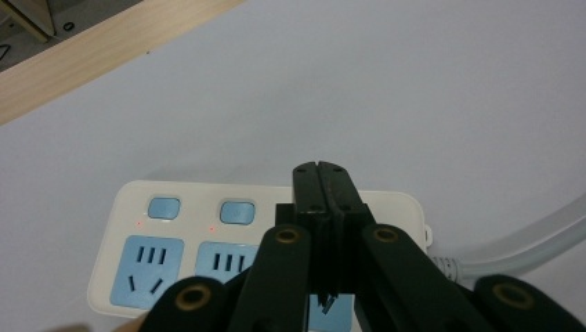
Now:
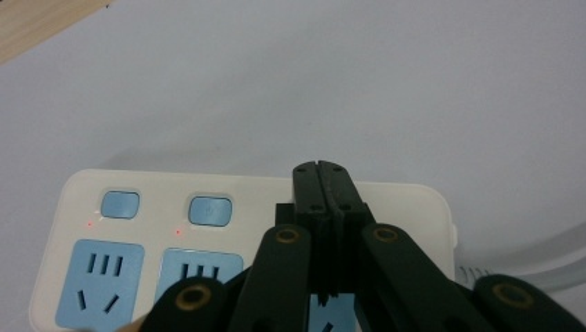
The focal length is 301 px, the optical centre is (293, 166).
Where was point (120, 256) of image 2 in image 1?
[164, 248]
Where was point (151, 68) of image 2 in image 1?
[183, 102]
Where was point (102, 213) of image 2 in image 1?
[149, 215]
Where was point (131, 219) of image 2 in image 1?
[173, 219]
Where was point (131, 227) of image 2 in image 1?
[173, 225]
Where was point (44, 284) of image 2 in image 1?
[101, 271]
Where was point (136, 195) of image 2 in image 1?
[177, 201]
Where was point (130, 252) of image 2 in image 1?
[172, 245]
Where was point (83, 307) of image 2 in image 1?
[133, 289]
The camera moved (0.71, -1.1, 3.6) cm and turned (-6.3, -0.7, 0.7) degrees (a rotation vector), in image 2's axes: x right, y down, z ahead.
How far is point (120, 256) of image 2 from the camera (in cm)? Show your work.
In image 1: (164, 248)
Lens distortion: small
Corrected for the turn = (164, 248) rotated by (6.3, 0.7, -0.7) degrees = (172, 215)
Shift in x = 172 − 120 = 52 px
Pixels from centre = 172 − 293 = -121 px
Depth = (focal length × move right − pixels from centre × move ahead) ÷ shift = (301 × 0.71 − (-121) × 3.6) ÷ 52 = (213.71 − (-435.6)) ÷ 52 = 649.31 ÷ 52 = 12.5 cm
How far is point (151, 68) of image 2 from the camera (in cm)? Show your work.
In image 1: (183, 102)
Lens distortion: small
Corrected for the turn = (183, 102) rotated by (6.3, 0.7, -0.7) degrees = (183, 68)
Shift in x = 183 − 151 = 32 px
Pixels from centre = 183 − 293 = -110 px
Depth = (focal length × move right − pixels from centre × move ahead) ÷ shift = (301 × 0.71 − (-110) × 3.6) ÷ 32 = (213.71 − (-396)) ÷ 32 = 609.71 ÷ 32 = 19.1 cm
